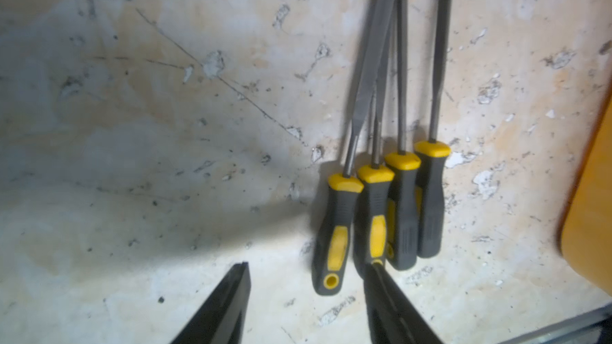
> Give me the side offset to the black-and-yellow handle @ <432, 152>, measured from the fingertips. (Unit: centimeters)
right by 6.0 centimetres
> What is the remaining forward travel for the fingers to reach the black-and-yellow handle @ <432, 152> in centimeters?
about 3.8 centimetres
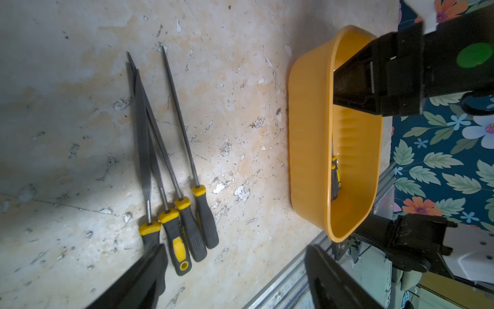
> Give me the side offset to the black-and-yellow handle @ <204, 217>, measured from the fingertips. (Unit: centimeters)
left by 3.4 centimetres
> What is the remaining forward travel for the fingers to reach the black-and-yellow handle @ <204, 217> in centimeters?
about 6.1 centimetres
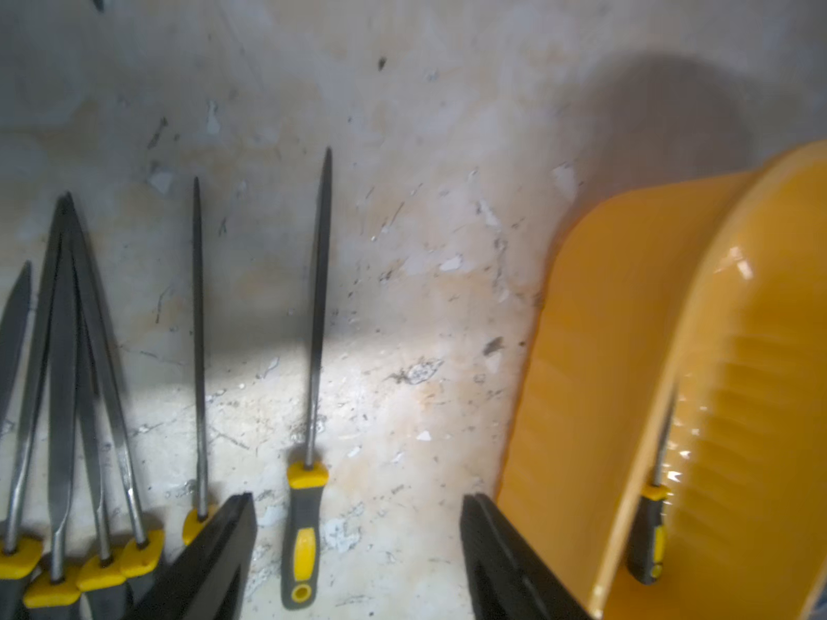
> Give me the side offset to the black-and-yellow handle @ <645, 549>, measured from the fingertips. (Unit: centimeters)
right by 16.5 centimetres
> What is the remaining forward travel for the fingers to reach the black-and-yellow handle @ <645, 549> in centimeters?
about 6.1 centimetres
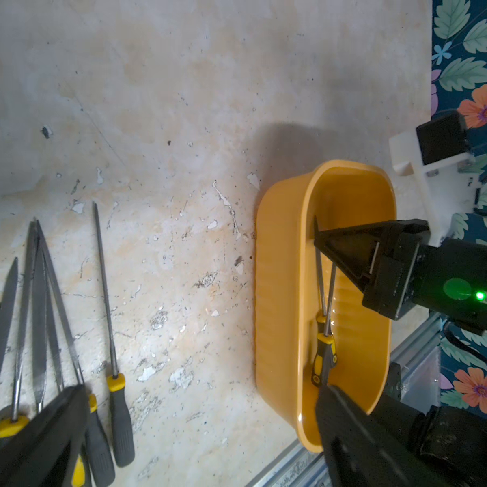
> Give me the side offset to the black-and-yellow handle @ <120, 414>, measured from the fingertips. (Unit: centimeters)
left by 6.2 centimetres
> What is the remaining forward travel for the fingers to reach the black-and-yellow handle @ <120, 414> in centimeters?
about 5.9 centimetres
